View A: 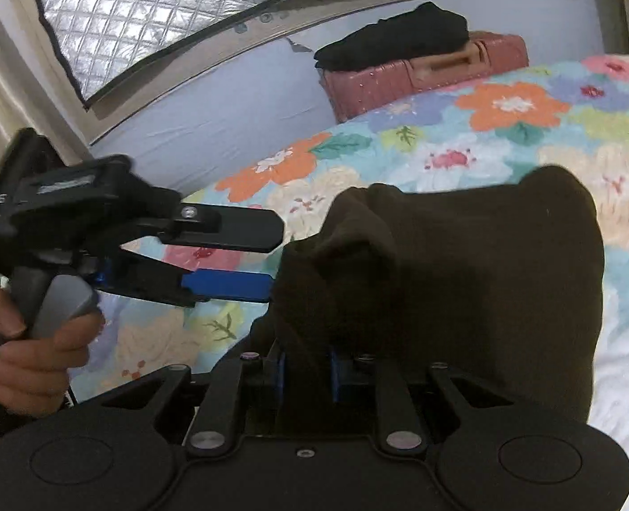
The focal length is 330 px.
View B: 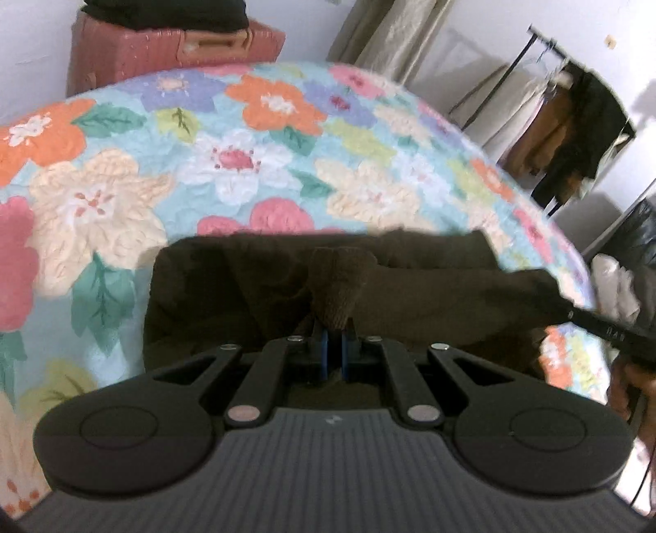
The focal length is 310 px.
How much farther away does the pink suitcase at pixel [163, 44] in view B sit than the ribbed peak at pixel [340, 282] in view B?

19.3 centimeters

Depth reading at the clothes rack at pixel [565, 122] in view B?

83.6 centimeters

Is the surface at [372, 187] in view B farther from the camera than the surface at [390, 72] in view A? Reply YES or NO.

NO

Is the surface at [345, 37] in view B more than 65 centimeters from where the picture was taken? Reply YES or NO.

YES

